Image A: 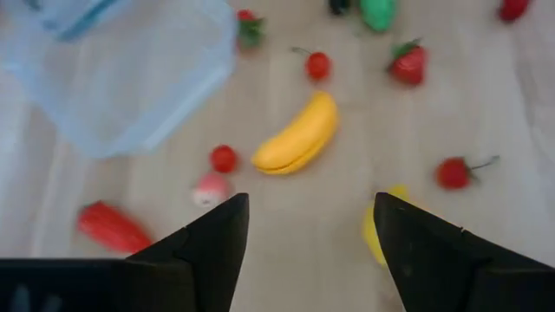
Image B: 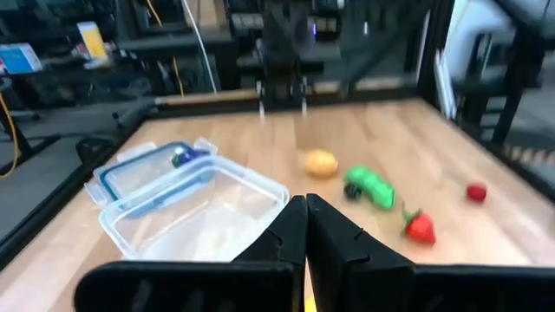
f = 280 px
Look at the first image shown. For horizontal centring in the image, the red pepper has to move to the right.
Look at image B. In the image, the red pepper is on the right.
